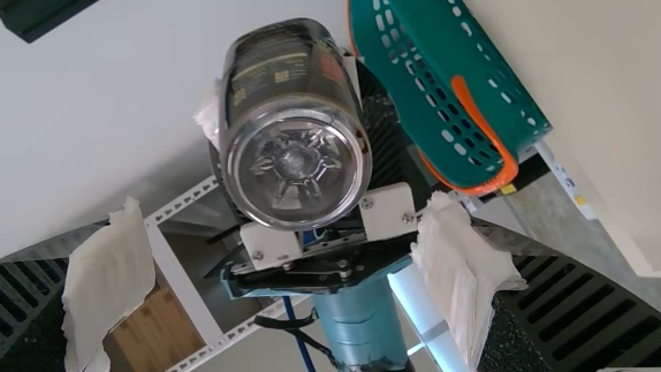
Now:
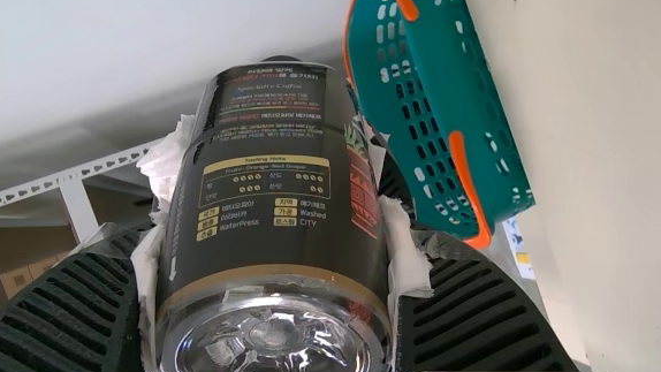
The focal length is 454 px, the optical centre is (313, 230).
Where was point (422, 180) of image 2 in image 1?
[450, 140]
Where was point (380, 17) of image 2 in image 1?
[376, 8]
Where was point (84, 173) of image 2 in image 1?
[159, 218]
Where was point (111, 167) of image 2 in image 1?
[178, 209]
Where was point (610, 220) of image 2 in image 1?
[609, 107]
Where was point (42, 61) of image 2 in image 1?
[107, 127]
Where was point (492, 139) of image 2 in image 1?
[490, 77]
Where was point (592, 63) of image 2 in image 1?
out of view
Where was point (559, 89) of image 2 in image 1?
[530, 9]
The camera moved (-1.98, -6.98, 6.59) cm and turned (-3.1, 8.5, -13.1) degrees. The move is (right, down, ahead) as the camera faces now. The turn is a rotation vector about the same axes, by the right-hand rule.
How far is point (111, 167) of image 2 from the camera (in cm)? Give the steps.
Same point in image 1: (178, 209)
Lens distortion: small
Without the rotation = (178, 209) rotated by (3.1, -8.5, 13.1) degrees = (112, 143)
Parallax in y = 143 - 167 = -24 px
Pixels from centre = 143 - 230 = -87 px
Depth = (focal length * move down - pixels from centre * move ahead) / parallax = (454 * (-6.98) - (-87) * 6.59) / (-24) = (-3168.92 - (-573.33)) / (-24) = -2595.59 / (-24) = 108.1 cm
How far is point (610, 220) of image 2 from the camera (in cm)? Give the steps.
Same point in image 1: (609, 107)
Lens distortion: small
Without the rotation = (609, 107) rotated by (3.1, -8.5, 13.1) degrees = (545, 150)
Parallax in y = 150 - 220 = -70 px
Pixels from centre = 150 - 230 = -80 px
Depth = (focal length * move down - pixels from centre * move ahead) / parallax = (454 * (-6.98) - (-80) * 6.59) / (-70) = (-3168.92 - (-527.2)) / (-70) = -2641.72 / (-70) = 37.7 cm
